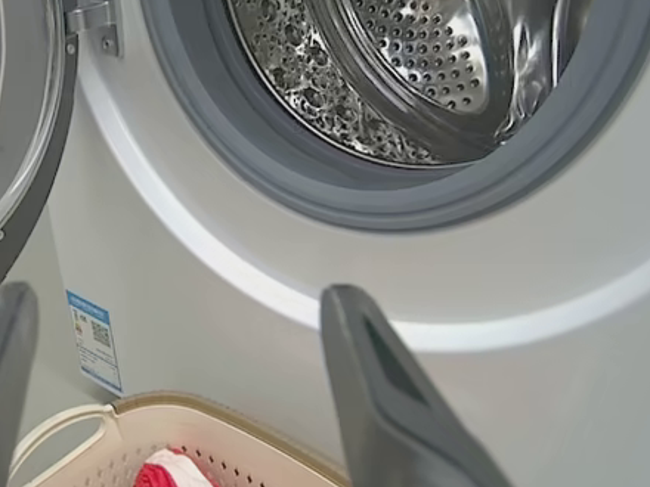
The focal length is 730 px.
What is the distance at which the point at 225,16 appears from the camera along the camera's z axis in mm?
504

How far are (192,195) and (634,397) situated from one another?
0.31m

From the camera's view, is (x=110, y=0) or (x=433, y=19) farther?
(x=433, y=19)

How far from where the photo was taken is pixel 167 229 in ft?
1.82

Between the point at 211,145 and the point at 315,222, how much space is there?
0.09m

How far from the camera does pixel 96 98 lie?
54.7cm

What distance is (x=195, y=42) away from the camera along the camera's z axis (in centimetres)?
48.4

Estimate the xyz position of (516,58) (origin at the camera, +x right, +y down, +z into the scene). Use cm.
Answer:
(15.6, -15.8, 67.4)

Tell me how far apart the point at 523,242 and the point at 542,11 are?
295 millimetres

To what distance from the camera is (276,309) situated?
1.765ft

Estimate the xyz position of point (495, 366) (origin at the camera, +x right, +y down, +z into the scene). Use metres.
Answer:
(0.095, 0.072, 0.463)

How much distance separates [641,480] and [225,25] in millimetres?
373

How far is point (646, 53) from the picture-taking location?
36.4 cm

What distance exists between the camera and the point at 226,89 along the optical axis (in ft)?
1.64

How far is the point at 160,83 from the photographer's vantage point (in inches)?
20.30

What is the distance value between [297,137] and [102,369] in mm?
363

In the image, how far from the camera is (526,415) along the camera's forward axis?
467 millimetres

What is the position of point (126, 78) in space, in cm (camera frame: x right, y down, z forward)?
(-15.0, -12.6, 53.5)

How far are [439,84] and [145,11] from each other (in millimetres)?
329

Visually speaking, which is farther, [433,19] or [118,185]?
[433,19]
